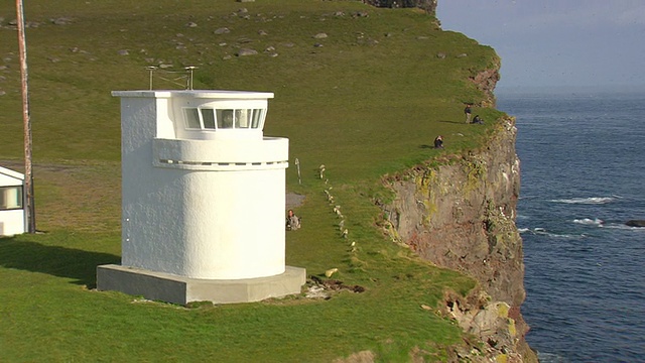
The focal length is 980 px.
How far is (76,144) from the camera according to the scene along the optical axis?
70688 mm

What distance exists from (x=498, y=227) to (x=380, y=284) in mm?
27335

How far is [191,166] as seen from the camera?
99.0 ft

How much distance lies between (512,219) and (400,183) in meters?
15.3

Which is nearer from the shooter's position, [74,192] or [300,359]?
[300,359]

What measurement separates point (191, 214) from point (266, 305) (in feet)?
12.0

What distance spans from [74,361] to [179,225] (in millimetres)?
6575

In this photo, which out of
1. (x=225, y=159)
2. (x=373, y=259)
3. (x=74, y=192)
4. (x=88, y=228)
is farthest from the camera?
(x=74, y=192)

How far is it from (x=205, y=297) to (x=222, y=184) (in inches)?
141

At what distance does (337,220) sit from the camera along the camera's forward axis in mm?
43750

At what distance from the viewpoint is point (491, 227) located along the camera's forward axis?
193ft

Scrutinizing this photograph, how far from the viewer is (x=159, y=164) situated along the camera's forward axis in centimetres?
3106

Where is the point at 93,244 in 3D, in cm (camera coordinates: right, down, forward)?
(-943, 259, 4019)

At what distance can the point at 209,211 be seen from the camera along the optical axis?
30297mm

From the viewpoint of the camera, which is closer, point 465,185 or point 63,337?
point 63,337

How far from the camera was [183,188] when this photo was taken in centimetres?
3053

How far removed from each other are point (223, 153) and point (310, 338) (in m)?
6.58

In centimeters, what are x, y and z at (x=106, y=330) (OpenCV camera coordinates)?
(-617, 424, 2788)

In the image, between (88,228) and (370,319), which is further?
(88,228)

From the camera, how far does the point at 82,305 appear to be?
30547mm

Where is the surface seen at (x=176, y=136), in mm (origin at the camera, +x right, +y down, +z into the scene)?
(-4715, -1452, 31641)

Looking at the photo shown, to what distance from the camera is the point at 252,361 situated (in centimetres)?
2539

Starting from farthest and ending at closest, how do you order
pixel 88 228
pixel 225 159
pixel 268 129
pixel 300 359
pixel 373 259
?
1. pixel 268 129
2. pixel 88 228
3. pixel 373 259
4. pixel 225 159
5. pixel 300 359
